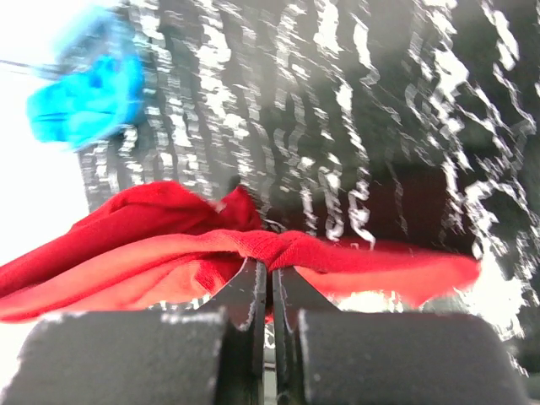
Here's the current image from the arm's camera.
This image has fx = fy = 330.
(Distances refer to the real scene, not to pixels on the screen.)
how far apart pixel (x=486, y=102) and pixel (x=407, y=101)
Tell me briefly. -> My estimate is 8.3 centimetres.
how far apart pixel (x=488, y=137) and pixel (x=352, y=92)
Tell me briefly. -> My estimate is 17.0 centimetres.
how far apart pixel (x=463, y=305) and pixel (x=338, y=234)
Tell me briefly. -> My estimate is 17.5 centimetres.
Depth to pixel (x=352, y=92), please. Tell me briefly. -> That's 43.4 centimetres.
